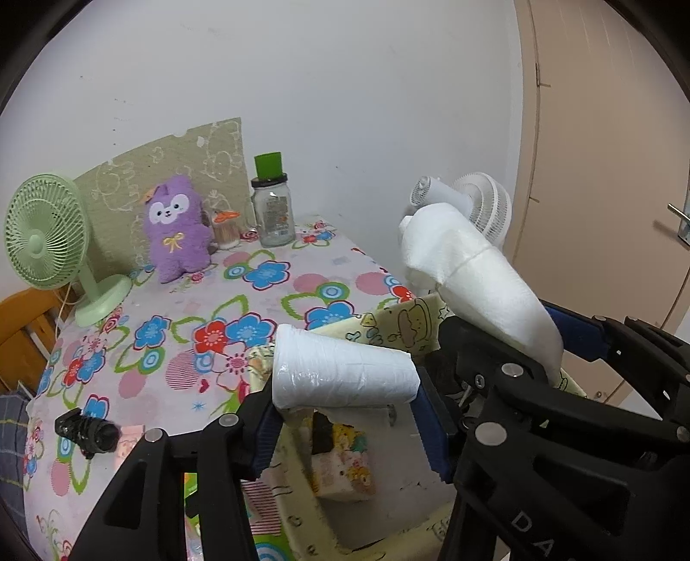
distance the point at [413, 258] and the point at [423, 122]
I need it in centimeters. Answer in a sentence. Taking depth into account, the point at [413, 258] and the point at [423, 122] are 77.4 cm apart.
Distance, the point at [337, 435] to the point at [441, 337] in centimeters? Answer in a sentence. Taking depth into account, the point at [337, 435] and the point at [441, 337] are 10.5 cm apart.
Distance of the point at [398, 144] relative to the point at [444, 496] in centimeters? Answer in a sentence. A string stretched from the point at [444, 496] to the point at [398, 144] would measure 77.6 cm.
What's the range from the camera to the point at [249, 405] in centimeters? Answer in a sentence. The point at [249, 405] appears at a camera distance of 8.5 cm.
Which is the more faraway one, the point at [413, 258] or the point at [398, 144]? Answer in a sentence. Looking at the point at [413, 258] and the point at [398, 144], the one further back is the point at [398, 144].
